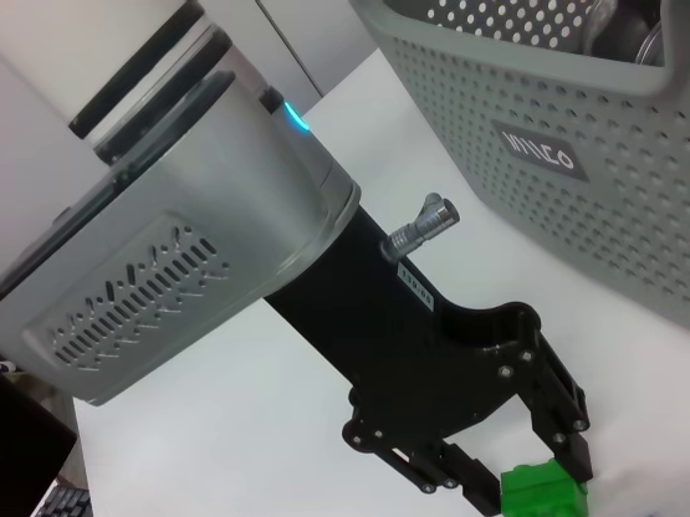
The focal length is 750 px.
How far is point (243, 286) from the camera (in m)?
0.19
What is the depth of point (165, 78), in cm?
19.1
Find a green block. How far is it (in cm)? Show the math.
Pixel: (542, 496)
Edge pixels: (503, 503), (585, 487)
Apparent size = √((585 - 503)² + (503 - 487)²) = 84 px
True size ≈ 3.2 cm
Depth = focal length × true size / apparent size = 750 × 3.2 / 84 = 28.6 cm
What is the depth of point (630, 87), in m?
0.22
